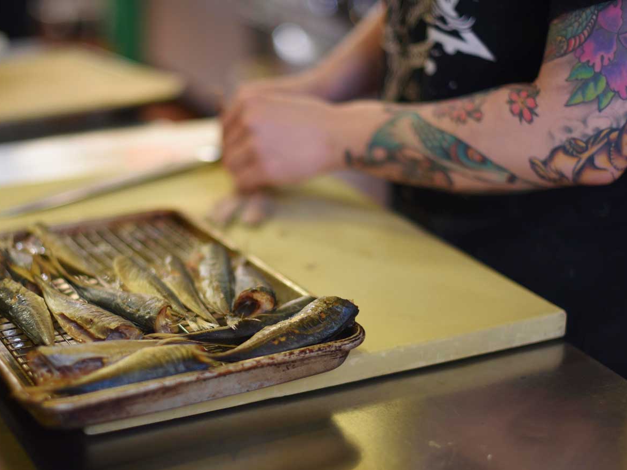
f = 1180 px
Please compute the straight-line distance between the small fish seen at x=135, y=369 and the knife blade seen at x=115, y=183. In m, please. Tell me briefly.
0.453 m or so.
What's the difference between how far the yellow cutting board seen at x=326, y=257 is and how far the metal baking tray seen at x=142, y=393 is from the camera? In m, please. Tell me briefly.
Around 0.271 m, I think.
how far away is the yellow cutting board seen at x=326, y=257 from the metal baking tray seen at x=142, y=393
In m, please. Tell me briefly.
Approximately 0.316 m.
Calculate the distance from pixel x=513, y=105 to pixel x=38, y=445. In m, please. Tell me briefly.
0.471 m
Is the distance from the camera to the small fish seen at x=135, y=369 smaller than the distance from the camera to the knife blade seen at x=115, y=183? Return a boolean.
true
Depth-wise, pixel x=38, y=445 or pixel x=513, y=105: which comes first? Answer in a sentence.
Pixel x=38, y=445 is closest.
